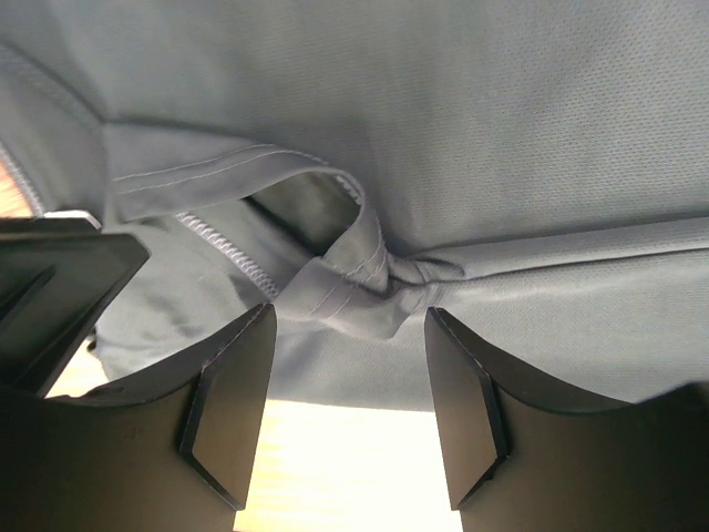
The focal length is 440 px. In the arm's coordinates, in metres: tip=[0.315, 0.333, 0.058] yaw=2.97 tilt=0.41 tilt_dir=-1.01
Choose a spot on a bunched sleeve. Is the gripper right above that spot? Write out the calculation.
Bunched sleeve: pixel (355, 290)
Going straight down, the gripper lands at: (362, 287)
Error right in the image ≈ -0.003 m
Error up in the image ≈ -0.001 m
Image right, in the arm's axes = (cos(yaw), sin(yaw)) = (cos(2.97), sin(2.97)) = (-0.985, 0.171)
Image up, in the arm's axes = (-sin(yaw), cos(yaw)) = (-0.171, -0.985)
Move = error right × image right + error up × image up = -0.003 × (-0.985, 0.171) + (-0.001) × (-0.171, -0.985) = (0.003, 0.000) m
New position = tip + move = (0.315, 0.333) + (0.003, 0.000) = (0.318, 0.333) m
Length of the move = √(0.003² + 0.000²) = 0.003 m
Lined up (within 0.02 m)? 0.003 < 0.02, so yes
